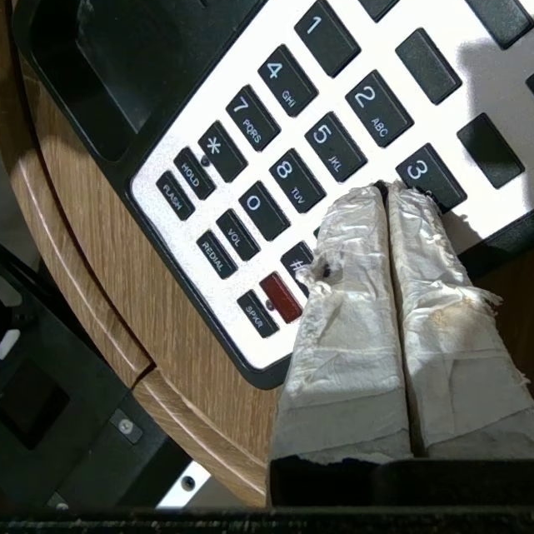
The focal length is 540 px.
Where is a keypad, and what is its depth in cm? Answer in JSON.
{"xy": [385, 118], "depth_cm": 11.8}
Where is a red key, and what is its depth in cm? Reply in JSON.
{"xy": [277, 293], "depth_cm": 15.7}
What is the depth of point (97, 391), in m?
0.418
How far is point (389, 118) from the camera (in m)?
0.117
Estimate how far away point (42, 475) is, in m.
0.429
